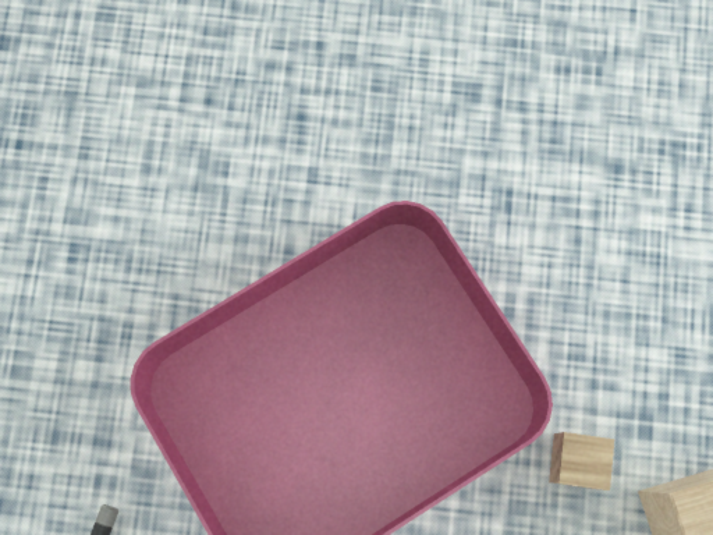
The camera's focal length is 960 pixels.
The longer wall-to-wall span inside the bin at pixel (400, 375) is 20.9 cm.
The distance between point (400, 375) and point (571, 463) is 11.8 cm.
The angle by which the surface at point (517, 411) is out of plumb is 90 degrees.
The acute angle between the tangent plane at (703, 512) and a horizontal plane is 0 degrees.
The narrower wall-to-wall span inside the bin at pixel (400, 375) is 16.2 cm.
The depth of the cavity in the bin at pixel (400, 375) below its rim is 4.9 cm.
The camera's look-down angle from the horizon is 78 degrees.
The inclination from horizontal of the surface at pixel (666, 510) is 90 degrees.
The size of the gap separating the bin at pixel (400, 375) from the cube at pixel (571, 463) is 1.4 cm.
